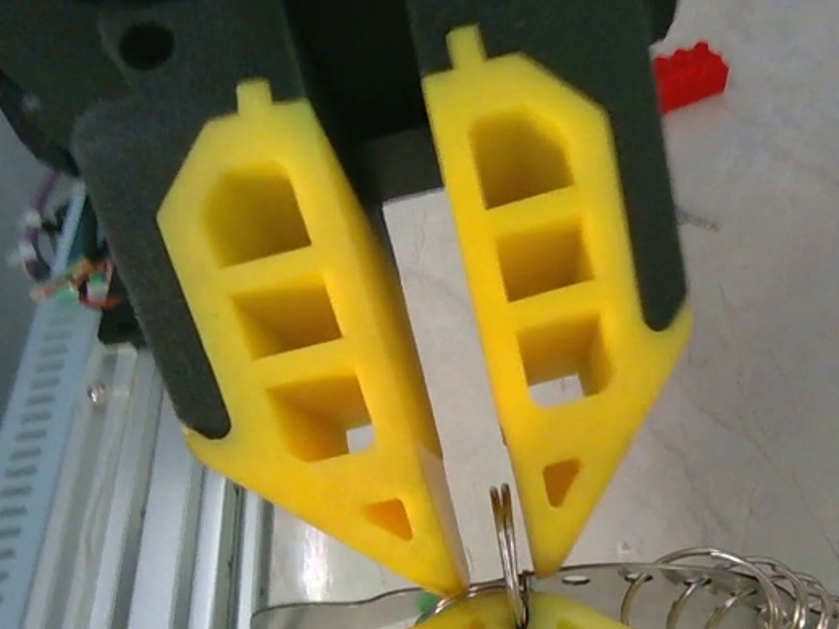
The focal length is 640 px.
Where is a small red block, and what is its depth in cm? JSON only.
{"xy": [687, 78], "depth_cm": 41.7}
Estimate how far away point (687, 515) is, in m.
0.292
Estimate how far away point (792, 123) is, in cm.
41.4
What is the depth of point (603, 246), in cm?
7.4
